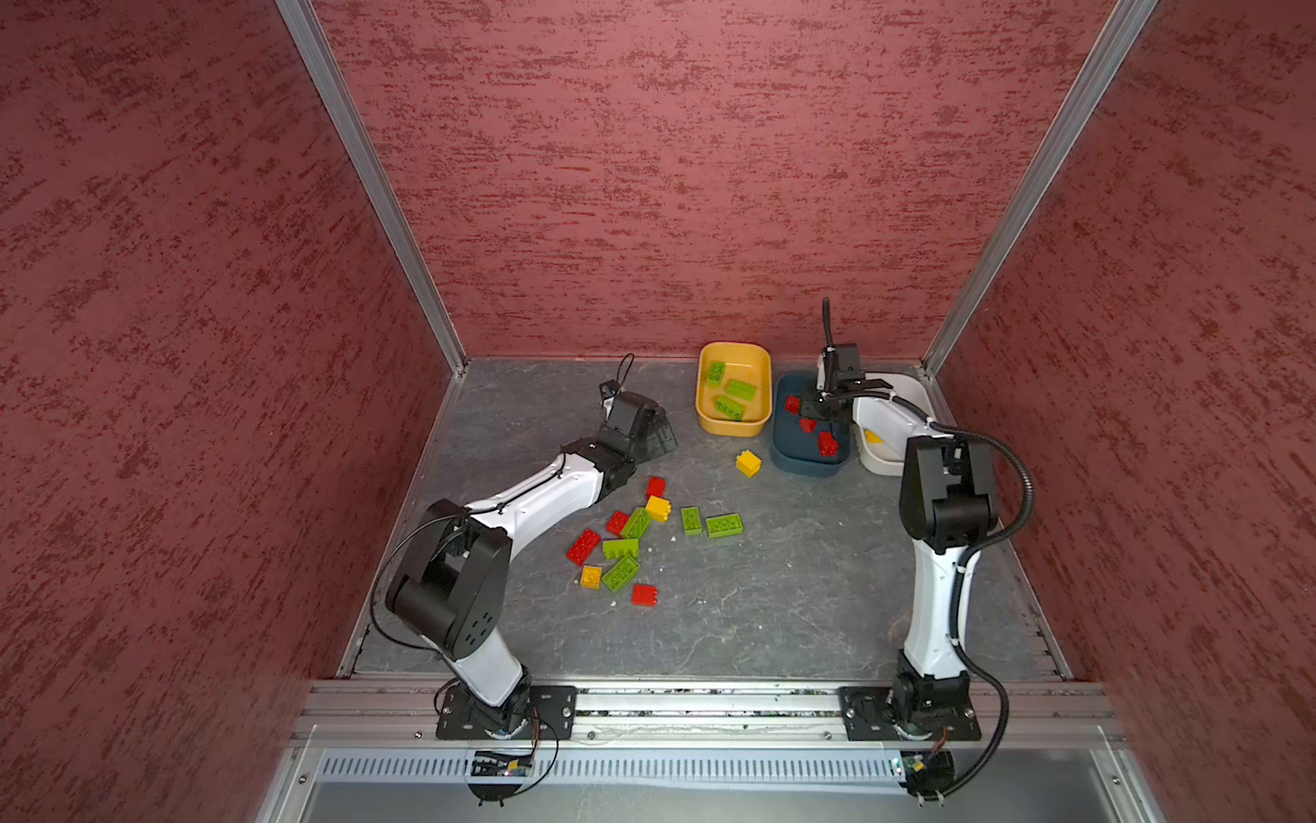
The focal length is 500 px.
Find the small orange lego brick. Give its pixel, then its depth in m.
(591, 577), 0.883 m
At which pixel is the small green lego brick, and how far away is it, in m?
(691, 519), 0.947 m
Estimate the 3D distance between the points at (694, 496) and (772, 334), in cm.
45.9
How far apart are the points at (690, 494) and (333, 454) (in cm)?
63.1
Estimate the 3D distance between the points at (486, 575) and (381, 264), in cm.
77.6
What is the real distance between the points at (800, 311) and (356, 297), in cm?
90.0
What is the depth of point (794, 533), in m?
0.952
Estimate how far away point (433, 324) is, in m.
1.156
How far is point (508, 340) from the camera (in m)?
1.230
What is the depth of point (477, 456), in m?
1.061
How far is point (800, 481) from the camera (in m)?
1.022
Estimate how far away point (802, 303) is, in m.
1.133
